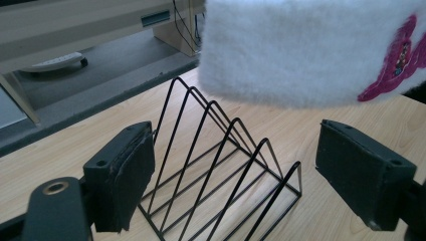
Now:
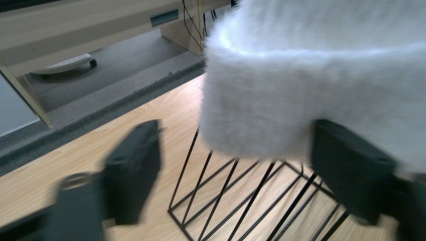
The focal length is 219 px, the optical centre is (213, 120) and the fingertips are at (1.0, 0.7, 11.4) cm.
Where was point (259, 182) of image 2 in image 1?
[227, 176]
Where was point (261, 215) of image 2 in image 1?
[224, 207]
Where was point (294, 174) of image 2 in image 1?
[261, 168]
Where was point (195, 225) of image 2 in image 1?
[160, 216]
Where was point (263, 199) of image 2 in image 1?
[228, 192]
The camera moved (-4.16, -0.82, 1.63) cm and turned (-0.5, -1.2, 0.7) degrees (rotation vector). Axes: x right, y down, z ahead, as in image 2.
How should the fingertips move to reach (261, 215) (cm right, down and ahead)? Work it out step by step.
Same point in image 1: (224, 207)
Lens distortion: small
With the camera's turn undone = (224, 207) rotated by (0.5, 1.2, -0.7) degrees = (230, 205)
Shift in x = 230 − 261 = -31 px
Pixels from centre = 230 − 213 = 17 px
Depth = (focal length × move right − pixels from centre × move ahead) / shift = (219 × (-4.16) − 17 × 1.63) / (-31) = (-911.04 − 27.71) / (-31) = -938.75 / (-31) = 30.3 cm
Right of the camera ≈ 6.8 cm
Down from the camera ≈ 13.2 cm
From the fingertips = (right, down, depth) − fingertips = (6.8, 13.2, 30.3) − (1.0, 0.7, 11.4) = (5.8, 12.5, 18.9) cm
Is that point where the fingertips would close? no
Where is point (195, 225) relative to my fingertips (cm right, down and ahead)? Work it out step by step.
Same point in image 1: (160, 216)
Lens distortion: small
With the camera's turn undone = (160, 216) rotated by (0.5, 1.2, -0.7) degrees = (166, 214)
Shift in x = 166 − 195 = -29 px
Pixels from centre = 166 − 213 = -47 px
Depth = (focal length × move right − pixels from centre × move ahead) / shift = (219 × (-4.16) − (-47) × 1.63) / (-29) = (-911.04 − (-76.61)) / (-29) = -834.43 / (-29) = 28.8 cm
Right of the camera = (x − centre x) × depth / focal length = (195 − 213) × 28.8 / 219 = -2.4 cm
Down from the camera = (y − centre y) × depth / focal length = (225 − 120) × 28.8 / 219 = 13.8 cm
From the fingertips = (right, down, depth) − fingertips = (-2.4, 13.8, 28.8) − (1.0, 0.7, 11.4) = (-3.4, 13.1, 17.4) cm
Is that point where the fingertips would close? no
